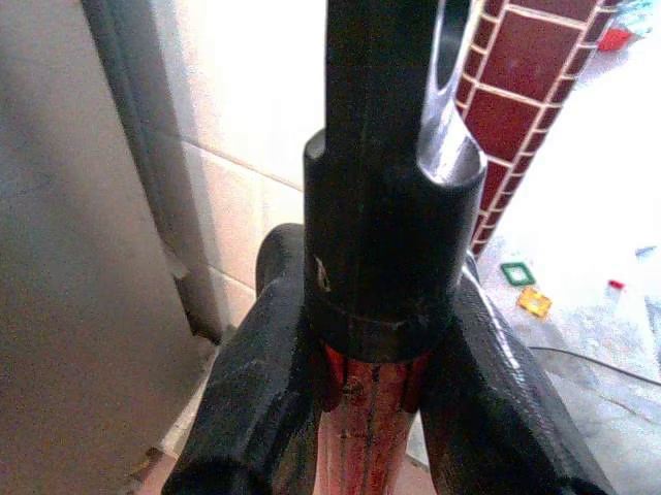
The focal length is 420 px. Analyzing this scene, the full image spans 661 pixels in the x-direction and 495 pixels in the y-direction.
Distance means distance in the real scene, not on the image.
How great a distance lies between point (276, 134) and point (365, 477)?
362 millimetres

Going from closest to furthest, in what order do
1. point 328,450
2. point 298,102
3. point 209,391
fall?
1. point 209,391
2. point 328,450
3. point 298,102

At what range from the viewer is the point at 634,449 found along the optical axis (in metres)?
0.795

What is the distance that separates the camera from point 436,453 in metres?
0.073

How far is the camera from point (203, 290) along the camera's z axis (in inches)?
29.38

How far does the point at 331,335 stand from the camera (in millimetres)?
67

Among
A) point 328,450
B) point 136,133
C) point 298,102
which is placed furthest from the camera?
point 136,133

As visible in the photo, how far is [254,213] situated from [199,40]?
0.204 metres

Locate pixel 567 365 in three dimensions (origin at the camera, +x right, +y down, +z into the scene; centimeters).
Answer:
(49.7, 25.0, 88.8)

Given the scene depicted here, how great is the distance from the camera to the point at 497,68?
26.5 cm

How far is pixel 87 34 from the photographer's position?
328 mm

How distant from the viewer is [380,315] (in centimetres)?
6.1

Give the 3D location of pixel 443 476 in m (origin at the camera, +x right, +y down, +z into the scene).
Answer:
(0.019, 0.039, 0.071)

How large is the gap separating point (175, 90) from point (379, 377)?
45.4 centimetres

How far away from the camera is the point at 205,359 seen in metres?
0.770

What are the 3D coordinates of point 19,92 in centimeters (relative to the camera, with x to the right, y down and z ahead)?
(-22.1, -11.0, 29.5)

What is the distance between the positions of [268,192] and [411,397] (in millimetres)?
424

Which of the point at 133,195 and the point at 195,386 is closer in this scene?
the point at 133,195

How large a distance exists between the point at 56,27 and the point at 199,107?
0.501ft

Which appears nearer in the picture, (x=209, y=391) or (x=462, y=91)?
(x=209, y=391)

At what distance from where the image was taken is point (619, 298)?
1010mm

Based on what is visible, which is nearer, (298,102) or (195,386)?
(298,102)

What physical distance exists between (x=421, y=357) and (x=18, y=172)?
36.2 cm
